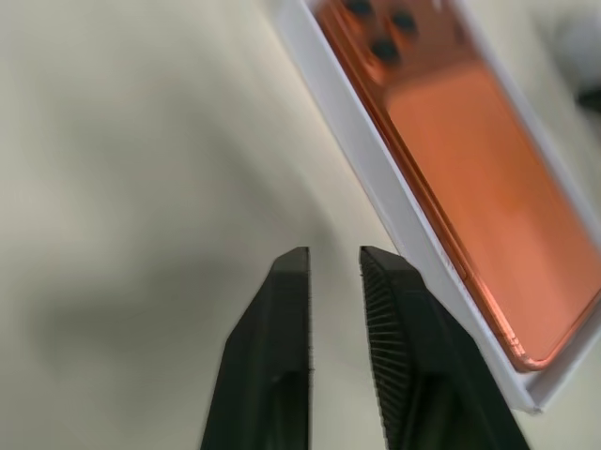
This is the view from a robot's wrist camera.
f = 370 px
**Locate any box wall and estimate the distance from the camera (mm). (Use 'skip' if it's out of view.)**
x=377, y=178, 146 millimetres

